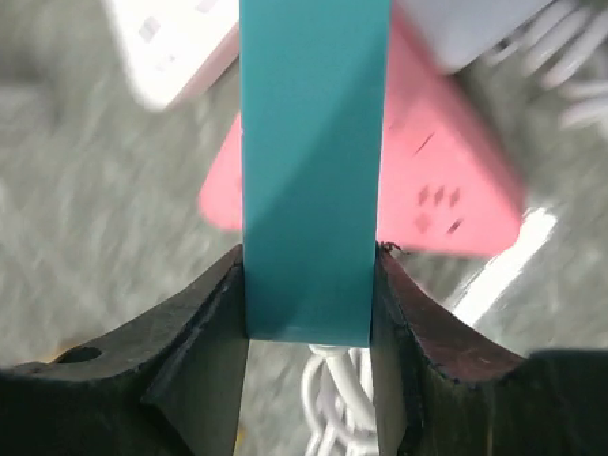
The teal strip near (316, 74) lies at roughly 110 millimeters from the camera.
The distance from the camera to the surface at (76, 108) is 314 millimeters.
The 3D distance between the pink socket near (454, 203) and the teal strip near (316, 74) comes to 124 millimeters.
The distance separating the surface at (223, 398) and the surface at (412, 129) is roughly 132 millimeters.
